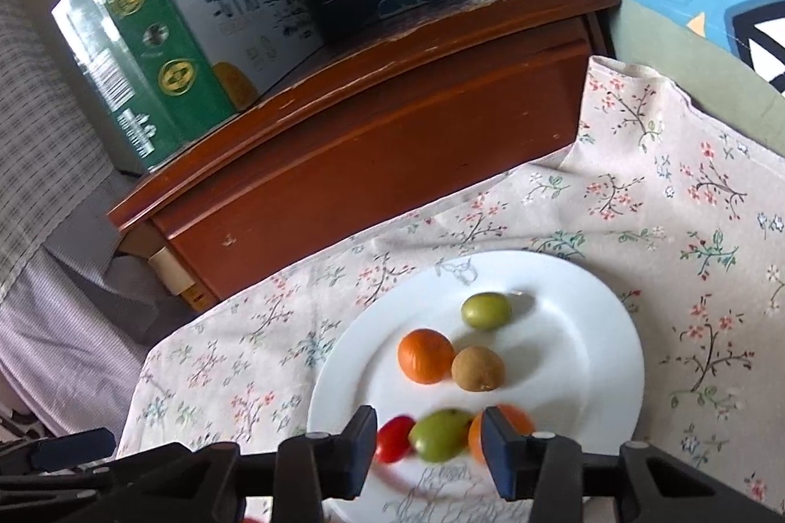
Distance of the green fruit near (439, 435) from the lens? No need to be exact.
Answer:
It's 21 cm away.
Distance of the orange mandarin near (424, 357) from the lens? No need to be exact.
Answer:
It's 25 cm away.
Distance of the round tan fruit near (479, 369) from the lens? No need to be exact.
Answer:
It's 23 cm away.
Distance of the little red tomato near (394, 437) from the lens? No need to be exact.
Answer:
It's 23 cm away.
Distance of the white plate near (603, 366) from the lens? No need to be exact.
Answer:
It's 21 cm away.
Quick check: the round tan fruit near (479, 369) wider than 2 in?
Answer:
no
